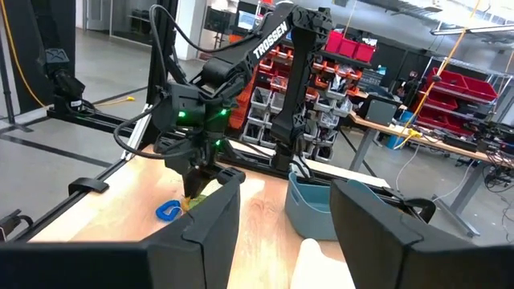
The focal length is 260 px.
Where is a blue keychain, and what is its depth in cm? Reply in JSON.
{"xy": [172, 205], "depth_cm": 48.9}
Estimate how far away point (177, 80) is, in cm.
63.6
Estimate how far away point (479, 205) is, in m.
2.987
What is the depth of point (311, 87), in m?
2.195
